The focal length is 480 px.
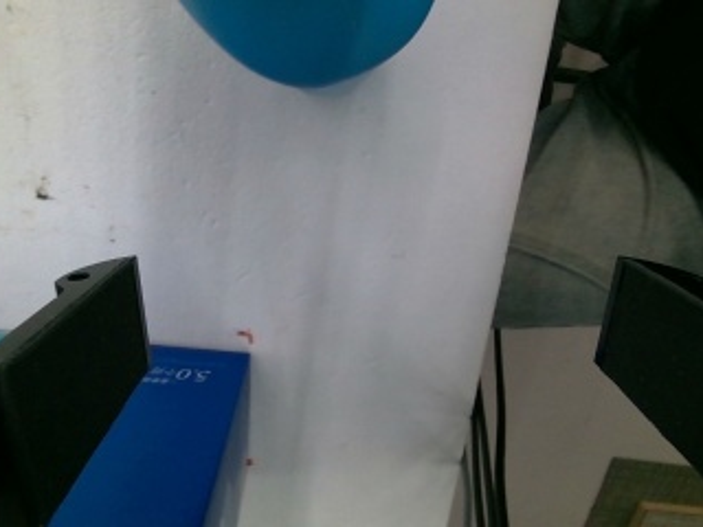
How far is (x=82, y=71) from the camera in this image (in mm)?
230

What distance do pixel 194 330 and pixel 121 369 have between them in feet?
0.651

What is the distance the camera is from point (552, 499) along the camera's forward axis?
1.205m

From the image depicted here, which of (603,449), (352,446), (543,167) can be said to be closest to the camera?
(352,446)

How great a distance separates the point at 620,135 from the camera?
37.4 cm

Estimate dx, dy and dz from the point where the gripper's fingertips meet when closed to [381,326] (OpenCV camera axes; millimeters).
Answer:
(13, 30, 173)

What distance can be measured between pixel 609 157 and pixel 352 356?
25.1cm

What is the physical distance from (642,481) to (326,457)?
1221mm

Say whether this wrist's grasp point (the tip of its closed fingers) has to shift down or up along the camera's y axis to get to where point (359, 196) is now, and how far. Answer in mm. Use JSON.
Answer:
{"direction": "up", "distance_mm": 44}

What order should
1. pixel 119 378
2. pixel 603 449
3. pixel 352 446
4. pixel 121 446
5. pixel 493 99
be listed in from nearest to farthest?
pixel 119 378, pixel 121 446, pixel 493 99, pixel 352 446, pixel 603 449

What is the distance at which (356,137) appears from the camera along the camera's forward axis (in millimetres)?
249

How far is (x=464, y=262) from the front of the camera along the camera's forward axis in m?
0.275

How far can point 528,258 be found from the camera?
1.242ft

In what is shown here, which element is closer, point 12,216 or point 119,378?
point 119,378

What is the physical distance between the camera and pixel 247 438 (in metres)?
0.302

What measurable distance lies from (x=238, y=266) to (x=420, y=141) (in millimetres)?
121

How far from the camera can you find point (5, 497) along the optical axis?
0.202 ft

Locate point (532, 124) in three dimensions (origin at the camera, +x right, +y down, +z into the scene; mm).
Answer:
(94, -73, 252)

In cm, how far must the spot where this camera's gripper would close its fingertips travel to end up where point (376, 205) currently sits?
15.3

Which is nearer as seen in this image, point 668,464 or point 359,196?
point 359,196

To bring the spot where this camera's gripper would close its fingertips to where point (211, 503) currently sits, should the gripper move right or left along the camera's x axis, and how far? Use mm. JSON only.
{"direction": "left", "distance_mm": 61}

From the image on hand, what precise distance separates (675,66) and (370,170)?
250 millimetres

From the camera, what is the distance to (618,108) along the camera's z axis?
1.292 ft

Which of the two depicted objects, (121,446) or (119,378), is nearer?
(119,378)

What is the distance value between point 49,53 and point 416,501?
1.152 feet

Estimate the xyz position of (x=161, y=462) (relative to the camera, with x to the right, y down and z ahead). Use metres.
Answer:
(-0.081, 0.085, 0.199)

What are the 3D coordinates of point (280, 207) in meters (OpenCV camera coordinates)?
(-0.039, -0.031, 0.259)
